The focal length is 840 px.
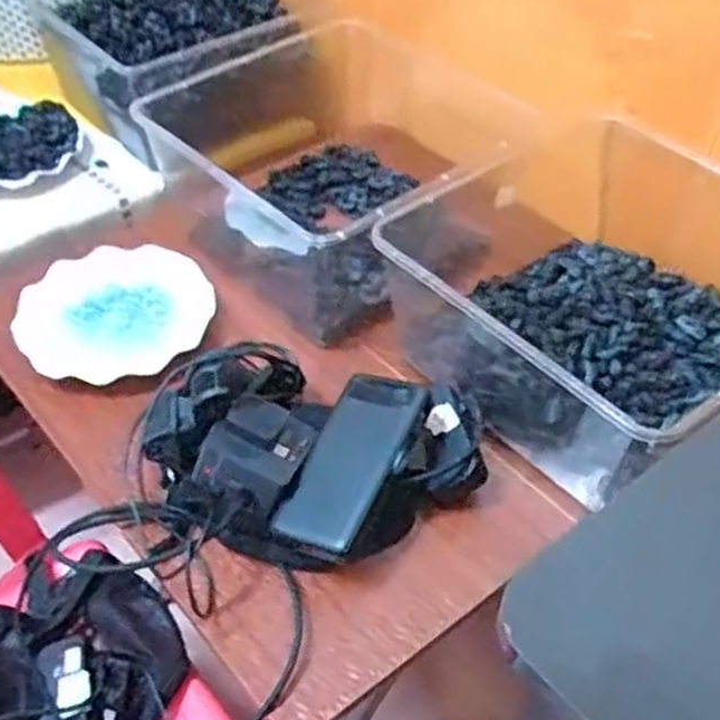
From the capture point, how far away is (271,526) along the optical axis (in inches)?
24.13

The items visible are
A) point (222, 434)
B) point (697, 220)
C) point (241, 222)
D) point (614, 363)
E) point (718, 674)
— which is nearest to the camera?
point (718, 674)

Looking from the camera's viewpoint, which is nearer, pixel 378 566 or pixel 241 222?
pixel 378 566

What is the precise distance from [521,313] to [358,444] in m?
0.24

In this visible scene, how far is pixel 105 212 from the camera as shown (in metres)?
1.06

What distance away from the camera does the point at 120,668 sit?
775 millimetres

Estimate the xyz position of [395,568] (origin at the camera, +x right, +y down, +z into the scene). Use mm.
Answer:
(28, 163, 639)

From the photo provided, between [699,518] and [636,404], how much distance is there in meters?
0.28

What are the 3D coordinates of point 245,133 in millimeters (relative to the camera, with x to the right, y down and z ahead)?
(-139, -270, 1056)

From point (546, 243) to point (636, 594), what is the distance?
61.2 cm

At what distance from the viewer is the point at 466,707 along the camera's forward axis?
1037 millimetres

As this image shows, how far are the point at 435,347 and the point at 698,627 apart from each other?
0.39 metres

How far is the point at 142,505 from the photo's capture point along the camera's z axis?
666 millimetres

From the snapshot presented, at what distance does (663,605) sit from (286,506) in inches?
11.74

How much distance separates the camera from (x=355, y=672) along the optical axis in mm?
581

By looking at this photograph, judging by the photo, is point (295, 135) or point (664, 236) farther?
point (295, 135)

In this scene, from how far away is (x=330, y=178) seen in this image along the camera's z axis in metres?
1.01

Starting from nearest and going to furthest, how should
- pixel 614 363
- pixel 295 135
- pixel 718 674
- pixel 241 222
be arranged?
pixel 718 674 → pixel 614 363 → pixel 241 222 → pixel 295 135

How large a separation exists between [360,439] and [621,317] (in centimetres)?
28.9

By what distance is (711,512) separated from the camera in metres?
0.44

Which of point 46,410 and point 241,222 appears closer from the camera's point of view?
point 46,410

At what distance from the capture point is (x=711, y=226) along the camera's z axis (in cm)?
80.8

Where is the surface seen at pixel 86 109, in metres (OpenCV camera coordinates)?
(-0.382, -0.344, 1.216)
